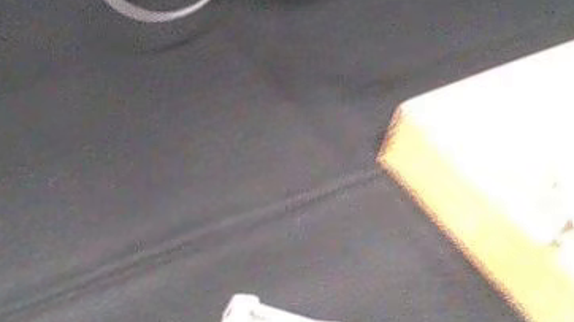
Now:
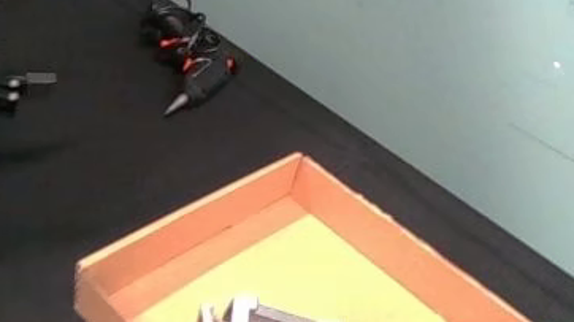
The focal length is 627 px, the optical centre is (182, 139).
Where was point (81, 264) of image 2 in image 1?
[402, 107]
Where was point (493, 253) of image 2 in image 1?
out of view
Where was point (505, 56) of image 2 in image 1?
out of view
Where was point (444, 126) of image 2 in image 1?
out of view
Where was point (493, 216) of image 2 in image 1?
out of view
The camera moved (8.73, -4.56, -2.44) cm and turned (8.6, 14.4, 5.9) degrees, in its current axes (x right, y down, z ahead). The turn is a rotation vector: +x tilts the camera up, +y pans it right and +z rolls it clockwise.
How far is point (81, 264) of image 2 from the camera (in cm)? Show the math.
Same point in image 1: (402, 107)
Lens distortion: small
Without the rotation = (402, 107) rotated by (-8.6, -14.4, -5.9) degrees = (237, 187)
Parallax in x = 237 - 81 = 156 px
Pixels from centre = 237 - 182 = 55 px
Depth = (focal length * move right - pixels from centre * move ahead) / parallax = (627 * 8.73 - 55 * (-2.44)) / 156 = (5473.71 - (-134.2)) / 156 = 5607.91 / 156 = 35.9 cm
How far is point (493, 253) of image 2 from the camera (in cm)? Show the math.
Same point in image 1: out of view, so can't triangulate
Depth by eye: about 47.8 cm
